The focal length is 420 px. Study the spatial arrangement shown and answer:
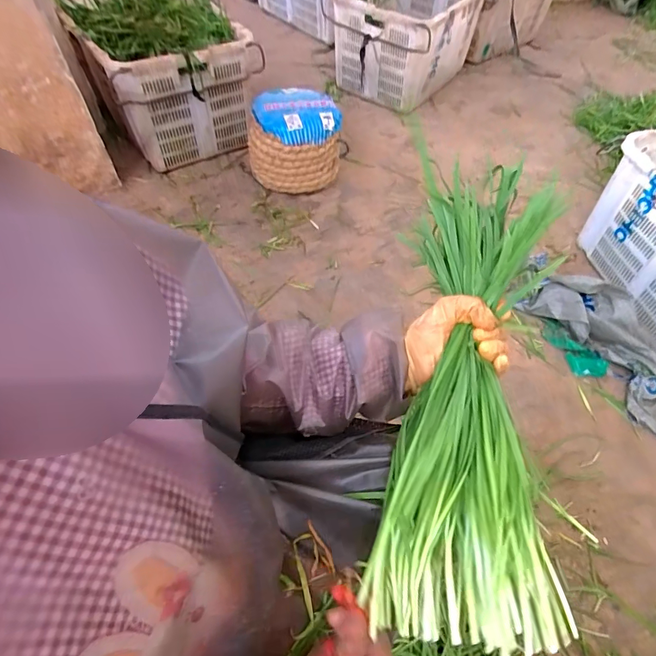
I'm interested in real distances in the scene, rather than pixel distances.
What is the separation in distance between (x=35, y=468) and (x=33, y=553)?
3.8cm

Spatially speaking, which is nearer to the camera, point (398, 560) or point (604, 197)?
point (398, 560)

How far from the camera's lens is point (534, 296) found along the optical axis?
1.196 m

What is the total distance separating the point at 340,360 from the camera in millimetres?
412

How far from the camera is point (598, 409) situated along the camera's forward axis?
105.7 centimetres

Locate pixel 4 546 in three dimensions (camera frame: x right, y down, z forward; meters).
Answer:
(-0.138, 0.095, 0.183)

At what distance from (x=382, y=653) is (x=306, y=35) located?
8.530ft

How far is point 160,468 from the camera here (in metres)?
0.252

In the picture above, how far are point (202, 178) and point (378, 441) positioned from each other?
146.7cm

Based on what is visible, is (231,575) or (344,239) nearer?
(231,575)

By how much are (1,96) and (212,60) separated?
23.36 inches

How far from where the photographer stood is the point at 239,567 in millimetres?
296

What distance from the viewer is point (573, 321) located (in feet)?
3.729

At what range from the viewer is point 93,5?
165.1cm

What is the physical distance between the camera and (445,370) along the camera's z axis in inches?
15.31

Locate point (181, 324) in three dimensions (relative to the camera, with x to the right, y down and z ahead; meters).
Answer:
(-0.098, -0.001, 0.294)

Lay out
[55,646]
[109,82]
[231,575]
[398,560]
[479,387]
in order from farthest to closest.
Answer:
[109,82] > [479,387] > [398,560] > [231,575] > [55,646]

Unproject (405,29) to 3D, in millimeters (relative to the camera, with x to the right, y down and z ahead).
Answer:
(287, -1059, 1576)

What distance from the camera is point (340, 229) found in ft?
4.797

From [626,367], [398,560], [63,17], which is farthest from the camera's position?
[63,17]

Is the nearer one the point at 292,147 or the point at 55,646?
the point at 55,646

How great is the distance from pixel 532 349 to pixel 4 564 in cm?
120.6

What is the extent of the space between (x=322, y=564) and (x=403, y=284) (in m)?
1.024
